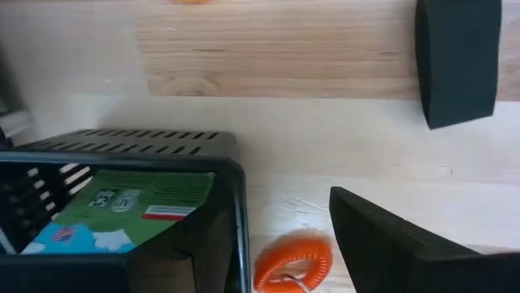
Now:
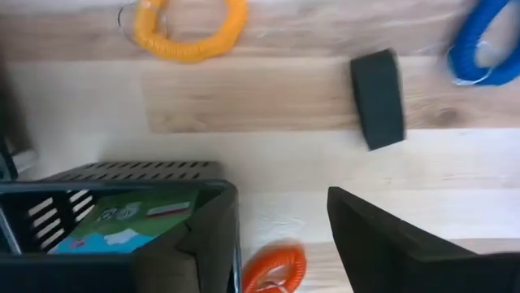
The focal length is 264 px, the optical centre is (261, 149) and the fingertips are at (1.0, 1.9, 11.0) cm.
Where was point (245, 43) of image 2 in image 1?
out of view
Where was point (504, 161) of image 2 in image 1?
out of view
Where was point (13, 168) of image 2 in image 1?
[1, 132]
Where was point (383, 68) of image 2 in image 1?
[479, 3]
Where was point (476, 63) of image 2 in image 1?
out of view
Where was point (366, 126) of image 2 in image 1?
[431, 95]
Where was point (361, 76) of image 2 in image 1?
[436, 17]
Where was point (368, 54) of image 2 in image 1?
out of view
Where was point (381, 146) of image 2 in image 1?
[451, 124]
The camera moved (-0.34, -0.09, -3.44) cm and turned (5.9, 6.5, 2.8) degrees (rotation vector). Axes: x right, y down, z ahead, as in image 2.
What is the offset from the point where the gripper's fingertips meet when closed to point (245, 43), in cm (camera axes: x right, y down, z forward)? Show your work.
Same point in image 1: out of view, so can't triangulate
Depth by eye ≈ 14.5 cm
Right of the camera = (x − centre x) × depth ÷ focal length = (245 − 261) × 14.5 ÷ 264 = -0.9 cm
Down from the camera = (y − centre y) × depth ÷ focal length = (43 − 149) × 14.5 ÷ 264 = -5.8 cm
From the fingertips = (right, down, depth) − fingertips = (-0.9, -5.8, 14.5) − (1.0, 1.9, 11.0) = (-1.9, -7.7, 3.5) cm
Would closing now pinch that exact spot? no
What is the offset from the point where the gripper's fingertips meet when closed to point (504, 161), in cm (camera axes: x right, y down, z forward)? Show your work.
Same point in image 1: out of view, so can't triangulate
Depth by eye ≈ 17.5 cm
Right of the camera ≈ 16.3 cm
Down from the camera ≈ 0.8 cm
From the fingertips = (right, down, depth) − fingertips = (16.3, 0.8, 17.5) − (1.0, 1.9, 11.0) = (15.3, -1.1, 6.5) cm
Would closing now pinch that exact spot? no
